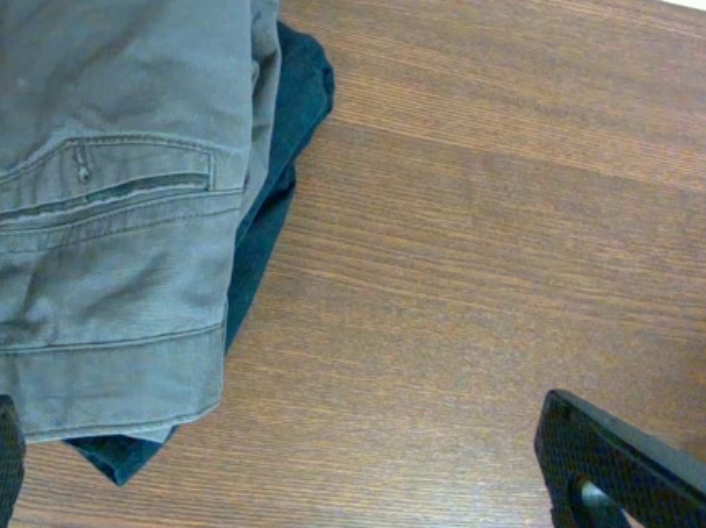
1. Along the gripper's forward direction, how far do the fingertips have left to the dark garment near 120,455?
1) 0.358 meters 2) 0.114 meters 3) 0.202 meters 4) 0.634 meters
2) 0.114 meters
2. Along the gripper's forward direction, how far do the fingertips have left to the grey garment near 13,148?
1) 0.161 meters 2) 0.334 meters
1) 0.161 meters
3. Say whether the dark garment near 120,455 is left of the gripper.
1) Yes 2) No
1) Yes
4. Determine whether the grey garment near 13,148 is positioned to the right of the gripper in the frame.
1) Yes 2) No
2) No
